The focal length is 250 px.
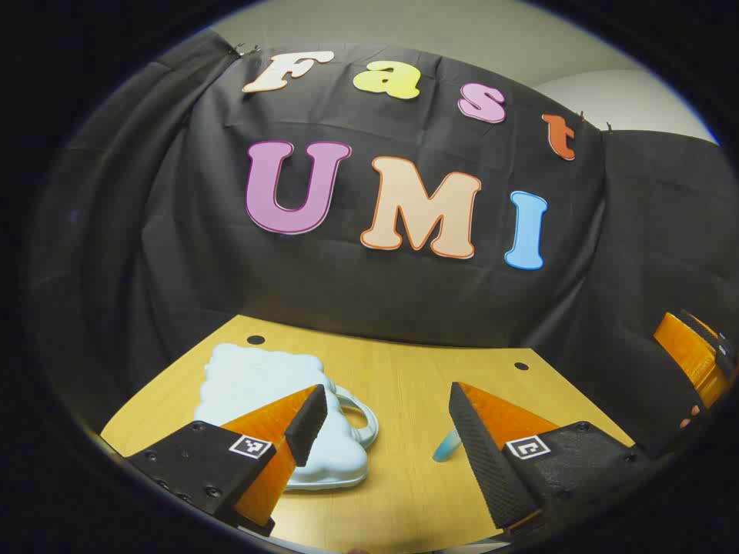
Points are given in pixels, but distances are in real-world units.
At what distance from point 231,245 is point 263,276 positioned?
6.14 inches

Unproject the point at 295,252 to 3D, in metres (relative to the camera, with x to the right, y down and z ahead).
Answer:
(-0.212, -0.079, 0.682)

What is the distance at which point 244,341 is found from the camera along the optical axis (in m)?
0.619

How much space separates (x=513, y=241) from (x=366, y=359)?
59.5 cm

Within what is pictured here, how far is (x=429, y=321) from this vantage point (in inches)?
29.08

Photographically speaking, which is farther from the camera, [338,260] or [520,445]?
[338,260]

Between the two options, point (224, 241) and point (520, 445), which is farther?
point (224, 241)

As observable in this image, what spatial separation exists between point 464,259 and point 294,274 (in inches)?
19.74

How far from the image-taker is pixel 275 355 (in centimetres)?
38.9

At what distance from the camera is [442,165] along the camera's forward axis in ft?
1.968

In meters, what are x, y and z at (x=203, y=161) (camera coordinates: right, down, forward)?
(-0.543, -0.416, 0.575)

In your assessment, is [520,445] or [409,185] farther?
[409,185]

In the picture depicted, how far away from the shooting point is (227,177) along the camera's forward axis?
0.602 meters

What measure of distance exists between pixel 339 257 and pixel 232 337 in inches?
16.43

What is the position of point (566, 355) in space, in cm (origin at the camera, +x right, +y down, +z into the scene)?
(71.5, 32.7, 64.7)

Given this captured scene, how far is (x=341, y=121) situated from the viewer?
56.1cm

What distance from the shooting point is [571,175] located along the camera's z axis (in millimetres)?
582

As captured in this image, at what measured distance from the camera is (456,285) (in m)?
0.702

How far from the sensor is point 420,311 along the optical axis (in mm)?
729

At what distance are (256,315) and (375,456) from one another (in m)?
0.616

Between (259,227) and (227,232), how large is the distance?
120 mm
